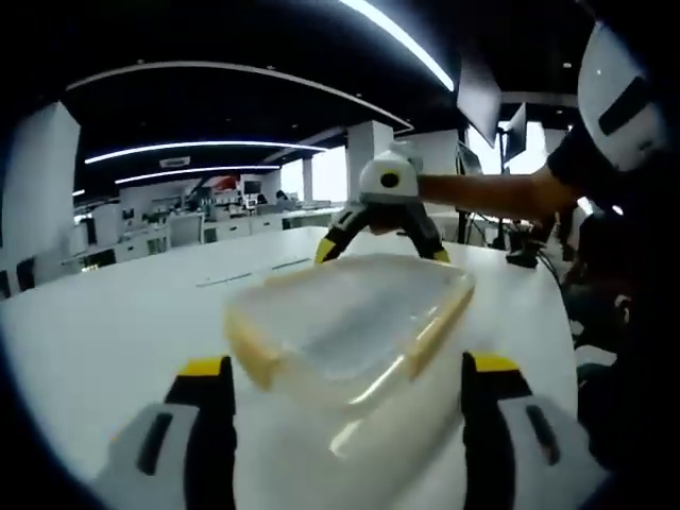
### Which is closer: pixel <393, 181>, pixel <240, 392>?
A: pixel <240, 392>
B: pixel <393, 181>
A: pixel <240, 392>

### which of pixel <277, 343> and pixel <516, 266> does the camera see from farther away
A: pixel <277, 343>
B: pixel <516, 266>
B: pixel <516, 266>

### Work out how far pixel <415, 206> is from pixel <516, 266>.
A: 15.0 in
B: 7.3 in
A: 15.0 in

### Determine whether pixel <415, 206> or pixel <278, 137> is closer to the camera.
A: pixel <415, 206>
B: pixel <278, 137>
A: pixel <415, 206>

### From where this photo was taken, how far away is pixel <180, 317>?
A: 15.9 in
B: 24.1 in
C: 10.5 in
C: 10.5 in

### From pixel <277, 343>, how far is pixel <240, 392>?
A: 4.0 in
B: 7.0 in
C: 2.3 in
A: 4.0 in

